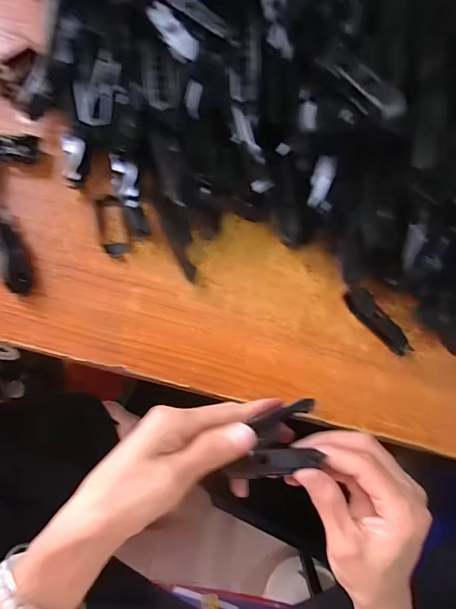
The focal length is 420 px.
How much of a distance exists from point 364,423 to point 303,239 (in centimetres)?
15.0

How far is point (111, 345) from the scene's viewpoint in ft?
1.088

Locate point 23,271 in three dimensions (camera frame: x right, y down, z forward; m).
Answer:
(-0.158, -0.021, 0.336)

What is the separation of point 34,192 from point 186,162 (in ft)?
0.427

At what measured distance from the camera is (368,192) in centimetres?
30.9

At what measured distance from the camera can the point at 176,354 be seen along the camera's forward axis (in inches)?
12.92

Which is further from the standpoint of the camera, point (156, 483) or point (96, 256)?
point (96, 256)

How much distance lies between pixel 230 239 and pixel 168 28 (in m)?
0.141

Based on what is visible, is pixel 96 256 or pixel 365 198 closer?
pixel 365 198

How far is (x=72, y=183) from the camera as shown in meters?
0.348

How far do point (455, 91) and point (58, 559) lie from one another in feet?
1.236

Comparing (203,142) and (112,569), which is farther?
(112,569)

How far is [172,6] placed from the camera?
0.315 metres

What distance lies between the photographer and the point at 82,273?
0.344 m

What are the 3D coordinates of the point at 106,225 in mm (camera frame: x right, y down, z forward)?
(-96, -57, 349)

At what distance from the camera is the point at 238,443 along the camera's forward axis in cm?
23.2

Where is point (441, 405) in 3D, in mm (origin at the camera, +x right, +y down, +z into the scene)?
(167, 83, 323)

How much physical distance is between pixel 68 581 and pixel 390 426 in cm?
24.7

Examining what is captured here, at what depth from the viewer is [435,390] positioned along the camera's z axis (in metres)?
0.325

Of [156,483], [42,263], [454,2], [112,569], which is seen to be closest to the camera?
[156,483]

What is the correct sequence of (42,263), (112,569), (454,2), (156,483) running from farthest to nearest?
(112,569)
(42,263)
(454,2)
(156,483)

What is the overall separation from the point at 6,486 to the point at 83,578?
0.539 ft

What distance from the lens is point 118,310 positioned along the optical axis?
1.110 feet
